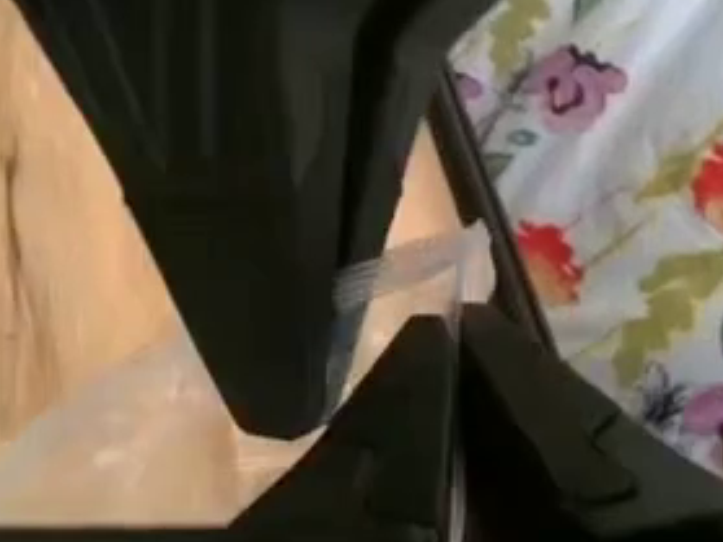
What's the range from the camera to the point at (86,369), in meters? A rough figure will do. 0.30
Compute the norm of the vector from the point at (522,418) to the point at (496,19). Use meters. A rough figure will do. 1.56
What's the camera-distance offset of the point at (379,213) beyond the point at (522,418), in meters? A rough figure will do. 0.05
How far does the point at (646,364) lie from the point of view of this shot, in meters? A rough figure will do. 1.23
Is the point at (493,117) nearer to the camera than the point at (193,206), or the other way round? point at (193,206)
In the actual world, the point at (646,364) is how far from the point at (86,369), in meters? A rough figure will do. 1.06
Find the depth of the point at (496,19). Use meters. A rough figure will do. 1.54
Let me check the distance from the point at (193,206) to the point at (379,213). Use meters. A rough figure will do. 0.03
